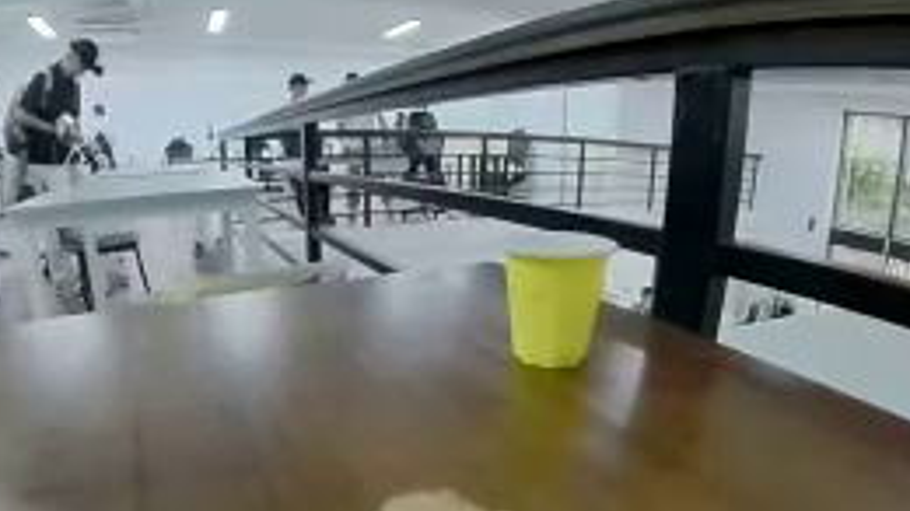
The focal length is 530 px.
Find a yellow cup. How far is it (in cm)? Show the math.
Location: (554, 274)
Edge pixels: (509, 301), (600, 301)
Apparent size = 600 - 509 = 91 px
True size ≈ 5.7 cm
Depth = focal length × true size / apparent size = 530 × 5.7 / 91 = 33.2 cm
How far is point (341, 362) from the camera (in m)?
0.34
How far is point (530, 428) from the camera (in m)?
0.26
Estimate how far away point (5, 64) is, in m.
3.74
